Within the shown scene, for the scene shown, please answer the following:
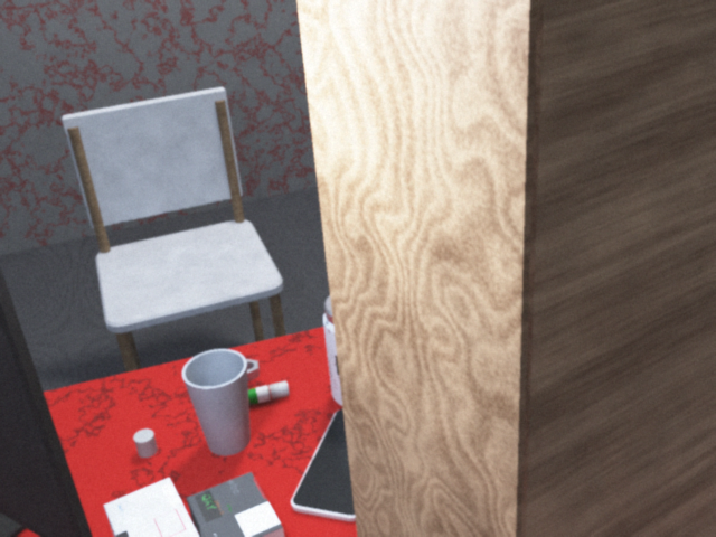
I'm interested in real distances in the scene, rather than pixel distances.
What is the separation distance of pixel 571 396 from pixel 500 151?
0.154m

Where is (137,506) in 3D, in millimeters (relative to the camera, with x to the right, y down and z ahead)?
(-206, 222, 768)

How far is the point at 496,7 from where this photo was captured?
1.147 feet

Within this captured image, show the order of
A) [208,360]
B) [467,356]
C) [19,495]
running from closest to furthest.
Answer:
[467,356], [19,495], [208,360]

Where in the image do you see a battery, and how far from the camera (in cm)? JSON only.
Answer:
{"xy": [267, 393], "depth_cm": 98.8}

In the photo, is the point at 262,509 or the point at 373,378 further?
the point at 262,509

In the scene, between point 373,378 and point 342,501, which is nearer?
point 373,378

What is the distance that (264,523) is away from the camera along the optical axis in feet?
2.603

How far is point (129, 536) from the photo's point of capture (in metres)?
0.737

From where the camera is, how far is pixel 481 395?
466 millimetres

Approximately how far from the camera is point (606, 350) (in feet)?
1.491

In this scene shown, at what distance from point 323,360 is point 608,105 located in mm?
728

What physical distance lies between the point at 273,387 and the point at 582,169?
669mm

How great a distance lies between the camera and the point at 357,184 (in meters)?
0.510

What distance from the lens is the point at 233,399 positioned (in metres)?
0.880

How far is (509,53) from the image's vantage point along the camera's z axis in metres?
0.352

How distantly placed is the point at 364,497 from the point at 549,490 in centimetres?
23.7

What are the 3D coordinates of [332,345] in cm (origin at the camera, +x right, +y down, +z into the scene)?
(-2.8, 8.6, 93.0)

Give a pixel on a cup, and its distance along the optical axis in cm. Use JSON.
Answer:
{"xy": [220, 401], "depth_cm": 87.3}

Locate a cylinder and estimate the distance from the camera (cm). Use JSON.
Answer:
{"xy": [145, 443], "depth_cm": 91.9}
